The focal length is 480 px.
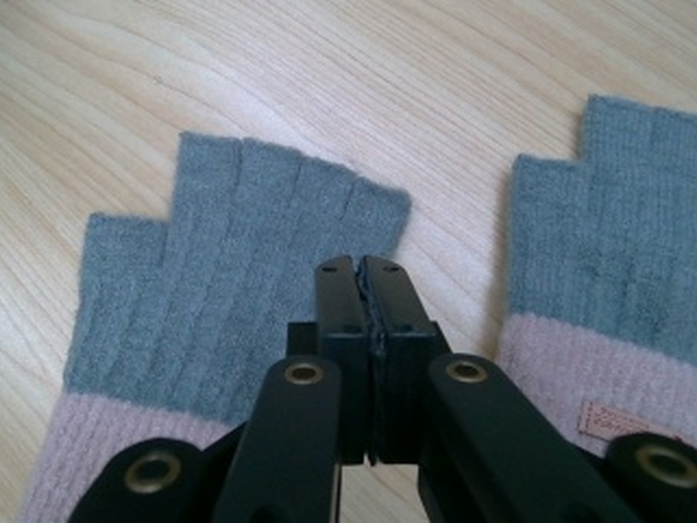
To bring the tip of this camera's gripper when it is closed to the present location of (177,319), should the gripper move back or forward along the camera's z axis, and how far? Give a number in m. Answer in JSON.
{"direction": "forward", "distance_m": 0.053}

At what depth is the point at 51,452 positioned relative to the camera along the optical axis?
0.155 metres

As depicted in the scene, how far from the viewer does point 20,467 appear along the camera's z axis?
15.3cm

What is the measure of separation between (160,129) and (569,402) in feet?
0.621

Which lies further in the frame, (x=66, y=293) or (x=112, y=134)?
(x=112, y=134)

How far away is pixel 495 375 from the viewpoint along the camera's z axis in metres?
0.069

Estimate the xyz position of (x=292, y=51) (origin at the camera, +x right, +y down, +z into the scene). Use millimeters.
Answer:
(-25, -93, 208)

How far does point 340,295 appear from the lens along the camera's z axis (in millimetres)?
89

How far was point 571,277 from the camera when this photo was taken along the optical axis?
18.0cm

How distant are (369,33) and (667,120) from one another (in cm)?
13.0

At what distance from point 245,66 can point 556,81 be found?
0.443 feet

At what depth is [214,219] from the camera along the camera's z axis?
0.586ft

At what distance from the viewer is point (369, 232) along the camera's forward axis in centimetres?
18.2

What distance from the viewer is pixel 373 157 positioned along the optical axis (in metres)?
0.194

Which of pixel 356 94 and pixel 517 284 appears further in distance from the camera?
pixel 356 94

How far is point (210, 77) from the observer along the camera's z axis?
202mm

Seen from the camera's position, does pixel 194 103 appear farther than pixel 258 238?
Yes

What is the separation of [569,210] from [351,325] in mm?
140

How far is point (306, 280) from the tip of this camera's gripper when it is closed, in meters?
0.065

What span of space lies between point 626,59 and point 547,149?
60 millimetres

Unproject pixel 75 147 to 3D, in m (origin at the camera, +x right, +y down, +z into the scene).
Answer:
(-0.114, -0.048, 0.189)

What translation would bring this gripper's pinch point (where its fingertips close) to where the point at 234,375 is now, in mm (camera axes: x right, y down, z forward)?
(-41, 34, 51)

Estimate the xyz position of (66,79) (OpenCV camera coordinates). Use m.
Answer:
(-0.124, -0.080, 0.199)

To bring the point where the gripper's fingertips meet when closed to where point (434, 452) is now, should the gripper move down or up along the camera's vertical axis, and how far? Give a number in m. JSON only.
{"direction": "down", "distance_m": 0.022}

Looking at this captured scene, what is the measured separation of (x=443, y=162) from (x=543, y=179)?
0.039 meters
